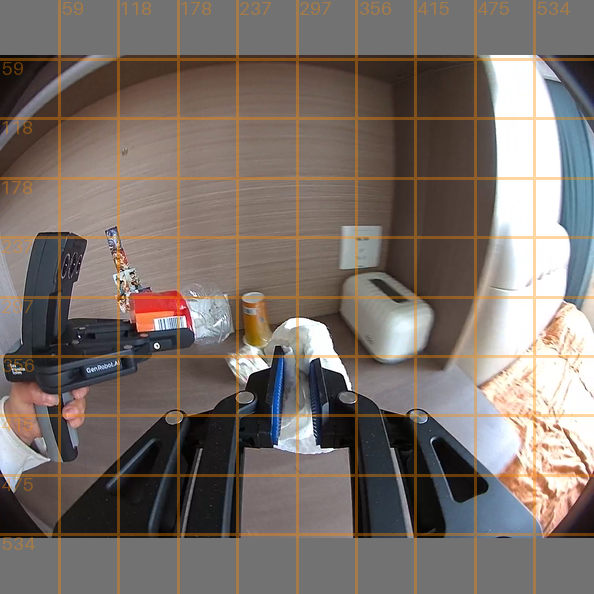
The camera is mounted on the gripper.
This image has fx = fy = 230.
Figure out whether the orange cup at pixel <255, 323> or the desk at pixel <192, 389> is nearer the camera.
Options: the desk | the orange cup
the desk
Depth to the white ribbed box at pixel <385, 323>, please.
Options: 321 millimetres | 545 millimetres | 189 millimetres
321 millimetres
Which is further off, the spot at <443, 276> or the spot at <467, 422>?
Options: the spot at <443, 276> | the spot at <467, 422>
the spot at <443, 276>
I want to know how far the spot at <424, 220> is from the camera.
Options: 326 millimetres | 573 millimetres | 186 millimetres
326 millimetres
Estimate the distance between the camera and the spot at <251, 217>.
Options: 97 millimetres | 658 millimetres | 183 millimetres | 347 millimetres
347 millimetres
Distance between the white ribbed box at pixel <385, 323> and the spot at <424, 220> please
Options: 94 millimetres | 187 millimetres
187 millimetres
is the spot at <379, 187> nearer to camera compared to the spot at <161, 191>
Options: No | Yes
No
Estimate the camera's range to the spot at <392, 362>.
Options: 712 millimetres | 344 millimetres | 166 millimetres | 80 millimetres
344 millimetres
